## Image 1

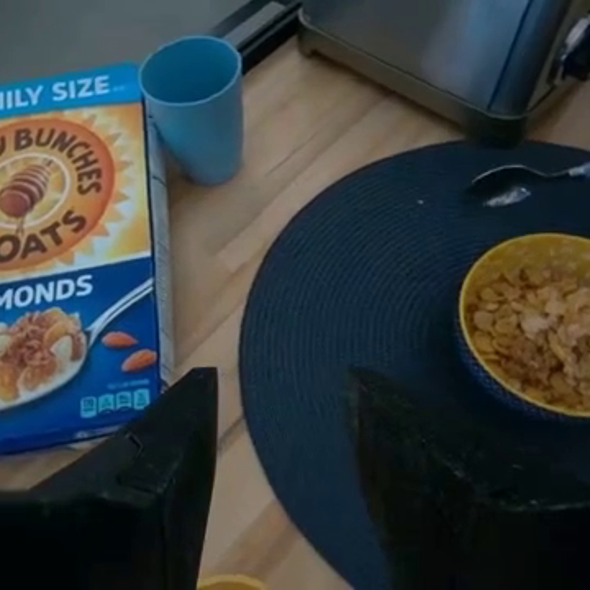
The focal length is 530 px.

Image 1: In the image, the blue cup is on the left.
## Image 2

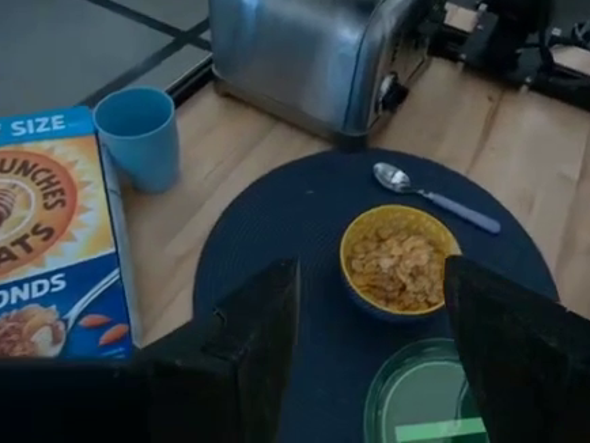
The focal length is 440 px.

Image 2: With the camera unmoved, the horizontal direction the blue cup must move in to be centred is right.
